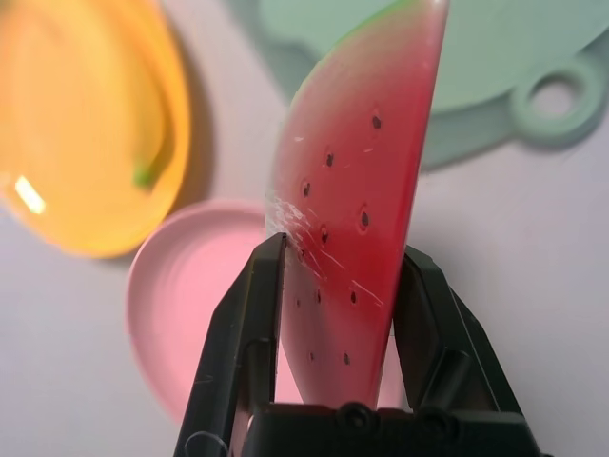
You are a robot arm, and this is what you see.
please estimate depth for the spot at (126, 267)
A rough figure will do. Tell me briefly. Answer: 27 cm from the camera.
In terms of distance from the camera, by what margin does the spot at (281, 106) exceed the spot at (392, 289)? A rough figure will do. Tell me briefly. Answer: Around 11 cm deeper.
In three-dimensional space, how far apart are the spot at (281, 106) and the spot at (252, 200)? A rough figure will do. Tell me briefly. Answer: 6 cm
Distance, the spot at (606, 72) to the spot at (496, 338)? A rough figure will do. Tell me briefly. Answer: Just about 13 cm.
Estimate depth: the spot at (496, 338). A rough figure will do. Tell me briefly. Answer: Close to 19 cm.
How far is the spot at (252, 200) from where the picture was taken? A rough figure will do. Answer in a sentence. Answer: That's 22 cm.
Say whether the spot at (606, 72) sits closer to the lens than the spot at (425, 313) does. True or false? Answer: false
